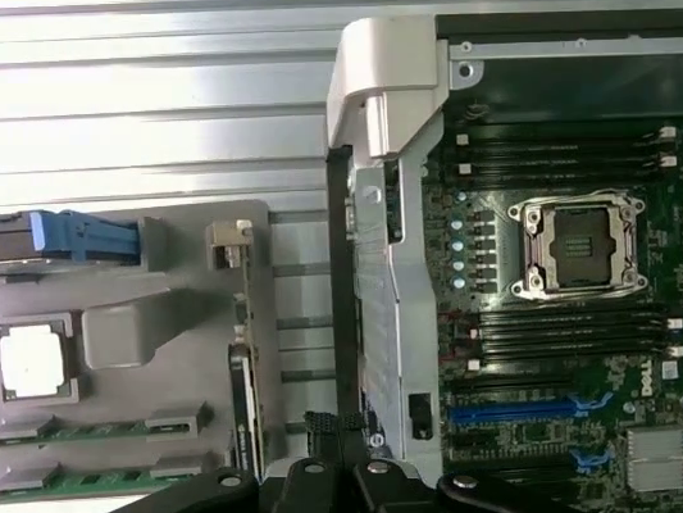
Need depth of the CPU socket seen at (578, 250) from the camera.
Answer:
37.5 cm
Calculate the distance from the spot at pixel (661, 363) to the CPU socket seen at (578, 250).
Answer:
10.7 cm
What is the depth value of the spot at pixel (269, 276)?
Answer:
37.4 cm
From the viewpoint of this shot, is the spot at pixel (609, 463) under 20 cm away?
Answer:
no
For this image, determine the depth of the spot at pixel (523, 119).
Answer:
36.8 cm
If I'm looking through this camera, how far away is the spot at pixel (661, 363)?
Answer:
38.3 cm
